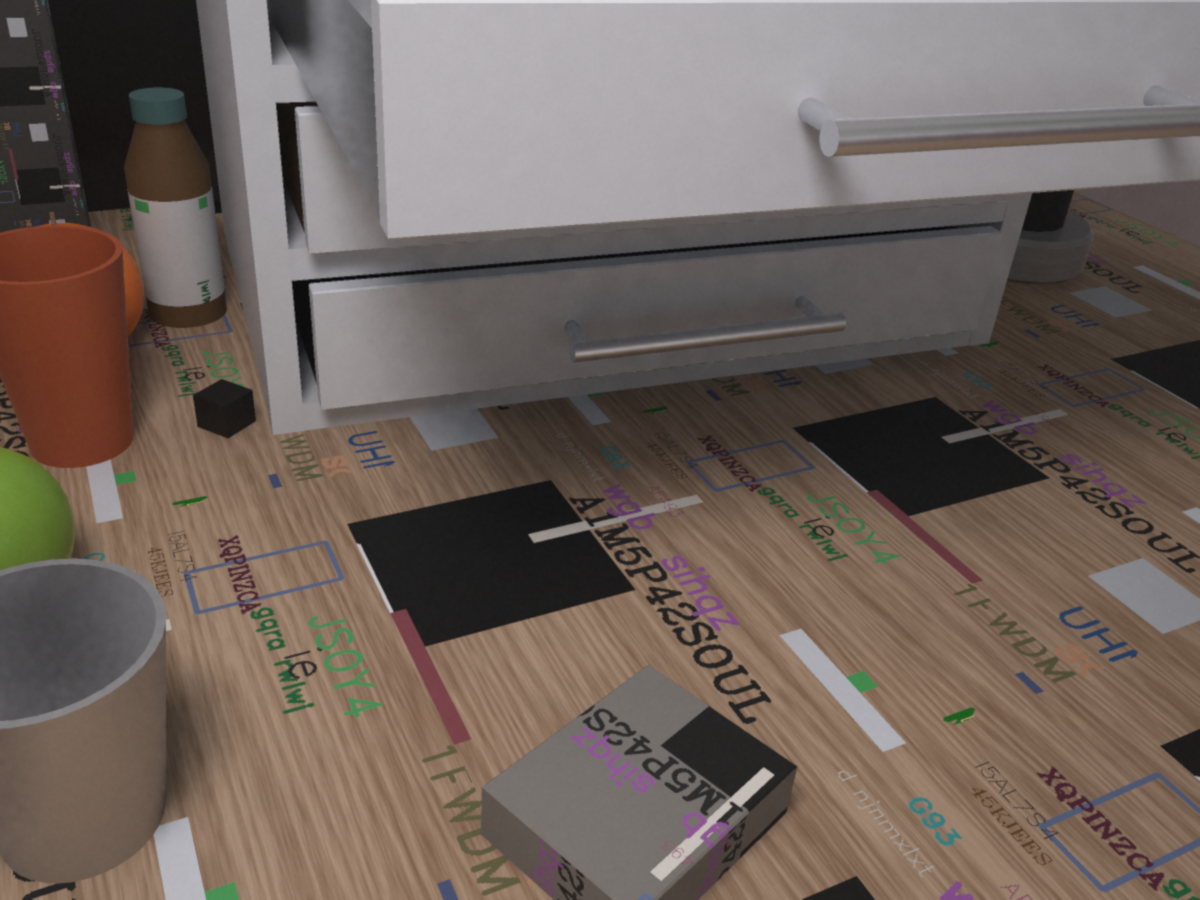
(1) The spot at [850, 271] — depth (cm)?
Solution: 66.6 cm
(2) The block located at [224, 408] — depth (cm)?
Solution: 58.0 cm
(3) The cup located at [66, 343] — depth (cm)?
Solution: 51.8 cm
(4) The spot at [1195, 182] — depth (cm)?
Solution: 292.9 cm
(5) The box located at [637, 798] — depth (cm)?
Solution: 37.4 cm
